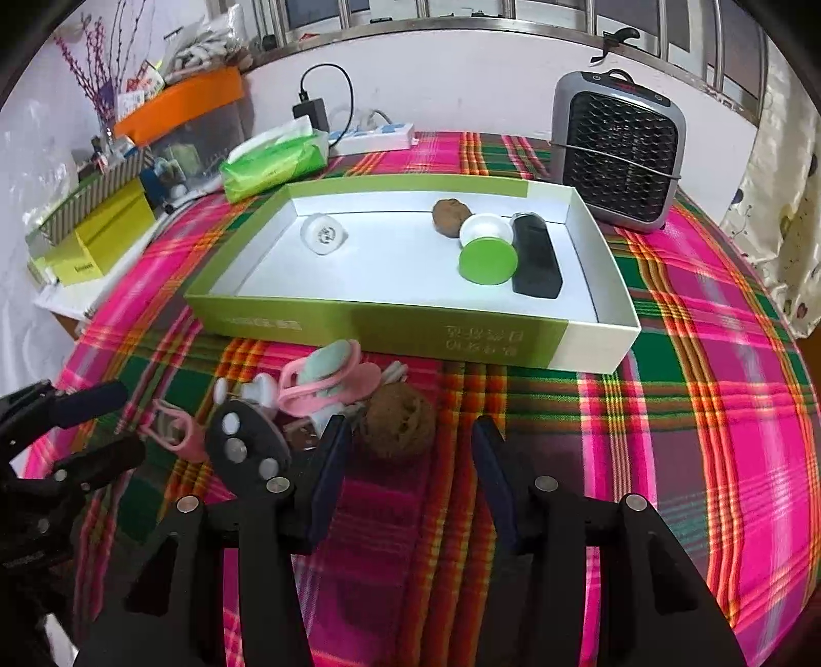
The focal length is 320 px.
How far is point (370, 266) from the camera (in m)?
0.202
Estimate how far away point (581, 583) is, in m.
0.042
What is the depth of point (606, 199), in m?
0.203
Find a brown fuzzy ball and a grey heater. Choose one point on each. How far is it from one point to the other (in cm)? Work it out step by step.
Brown fuzzy ball: at (397, 427), depth: about 10.8 cm
Grey heater: at (617, 140), depth: about 16.4 cm
Difference across the image: about 24.7 cm
Depth difference = 16.4 - 10.8 = 5.6 cm
Total distance = sqrt(difference across the image^2 + depth difference^2) = sqrt(24.7^2 + 5.6^2) = 25.3 cm
